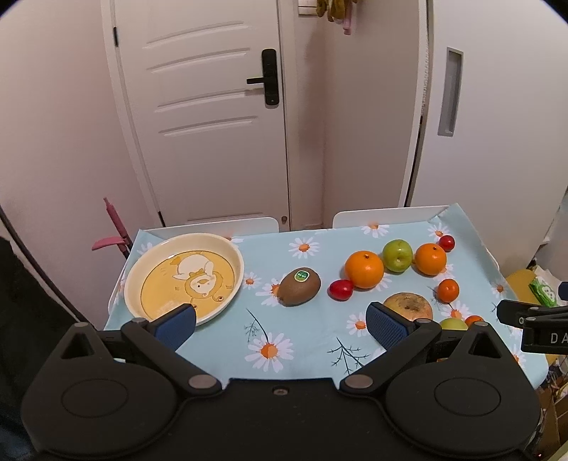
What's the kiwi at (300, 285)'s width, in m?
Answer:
0.065 meters
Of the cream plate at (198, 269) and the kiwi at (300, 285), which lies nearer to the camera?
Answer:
The kiwi
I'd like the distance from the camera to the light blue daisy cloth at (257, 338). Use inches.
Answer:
13.5 inches
